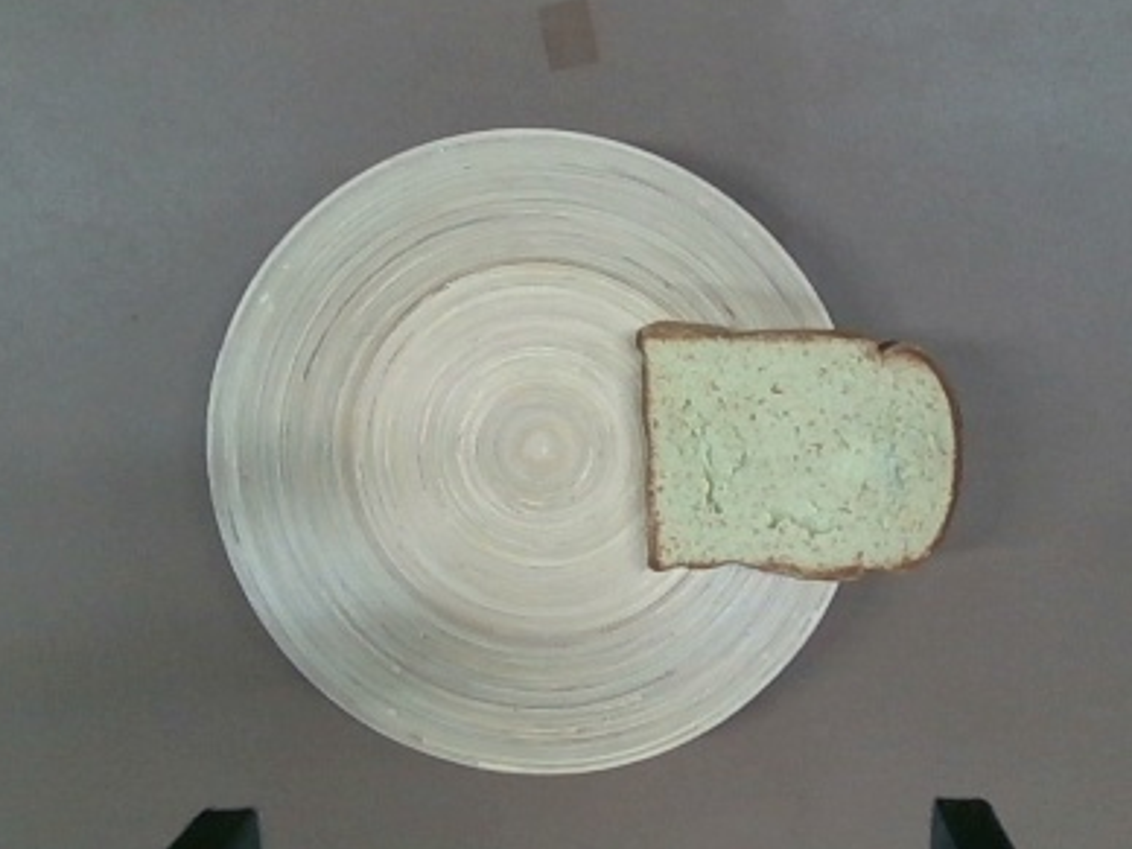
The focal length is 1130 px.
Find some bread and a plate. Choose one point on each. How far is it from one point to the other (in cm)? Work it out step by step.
Bread: at (803, 450), depth ≈ 49.8 cm
Plate: at (421, 436), depth ≈ 54.5 cm
Difference across the image ≈ 17.9 cm
Depth difference = 54.5 - 49.8 = 4.7 cm
Distance = sqrt(difference across the image^2 + depth difference^2) = sqrt(17.9^2 + 4.7^2) = 18.5 cm
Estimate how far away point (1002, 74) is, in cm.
52.4
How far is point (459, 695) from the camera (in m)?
0.544
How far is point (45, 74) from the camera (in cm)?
53.3
